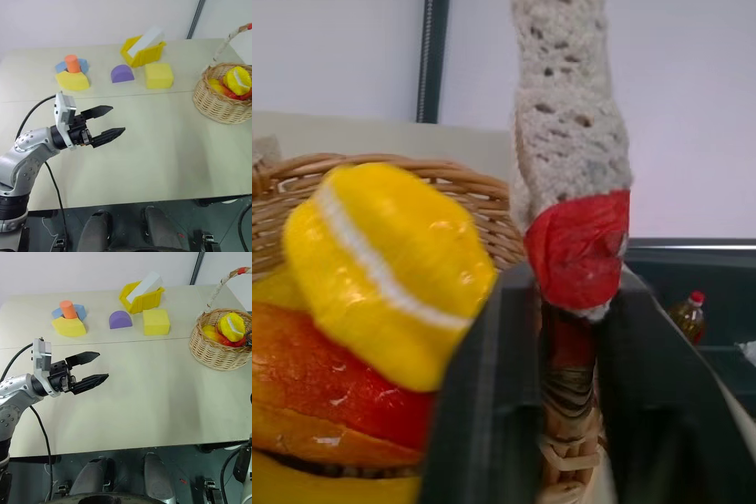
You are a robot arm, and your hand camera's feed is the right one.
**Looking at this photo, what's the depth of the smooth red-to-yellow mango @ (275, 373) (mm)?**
The smooth red-to-yellow mango @ (275, 373) sits about 147mm away.

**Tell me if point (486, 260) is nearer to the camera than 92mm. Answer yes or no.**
No

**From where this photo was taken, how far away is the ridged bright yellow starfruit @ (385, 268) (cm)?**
Depth: 15.1cm.

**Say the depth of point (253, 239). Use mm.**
218mm or so.

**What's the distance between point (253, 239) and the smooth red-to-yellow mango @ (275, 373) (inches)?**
Approximately 3.8in.

